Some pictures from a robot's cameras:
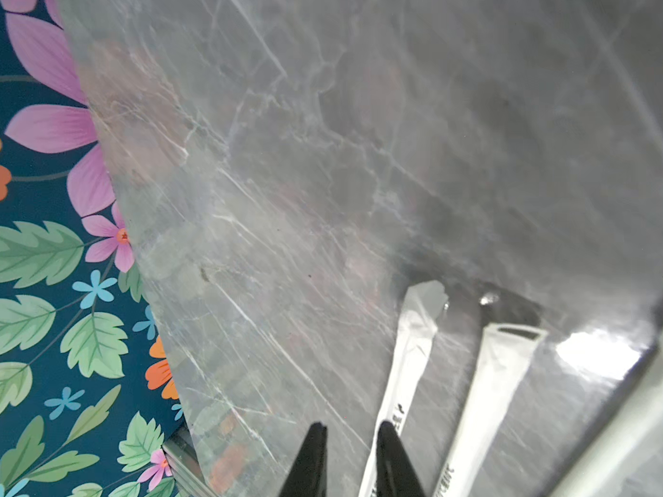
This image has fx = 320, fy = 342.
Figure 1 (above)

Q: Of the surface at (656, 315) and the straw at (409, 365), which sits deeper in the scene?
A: The straw at (409, 365) is further away.
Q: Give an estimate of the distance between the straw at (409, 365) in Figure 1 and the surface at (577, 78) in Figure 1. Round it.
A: I'd say 9 cm.
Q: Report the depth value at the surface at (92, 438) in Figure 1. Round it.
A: The surface at (92, 438) in Figure 1 sits about 34 cm away.
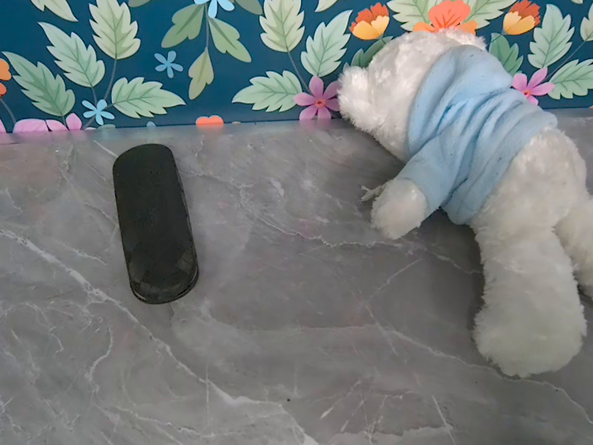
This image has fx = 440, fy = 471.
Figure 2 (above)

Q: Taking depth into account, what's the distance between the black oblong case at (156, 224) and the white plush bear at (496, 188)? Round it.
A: Somewhere around 28 cm.
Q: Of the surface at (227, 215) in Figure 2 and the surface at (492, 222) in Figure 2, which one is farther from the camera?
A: The surface at (227, 215) in Figure 2 is farther.
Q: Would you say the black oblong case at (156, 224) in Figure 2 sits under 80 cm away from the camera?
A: yes
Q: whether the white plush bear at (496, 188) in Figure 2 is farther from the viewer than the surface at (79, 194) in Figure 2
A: no
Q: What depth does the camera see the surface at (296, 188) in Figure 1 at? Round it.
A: It's 12 cm away.
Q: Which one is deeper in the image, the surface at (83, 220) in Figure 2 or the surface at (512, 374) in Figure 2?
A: The surface at (83, 220) in Figure 2 is the farther one.
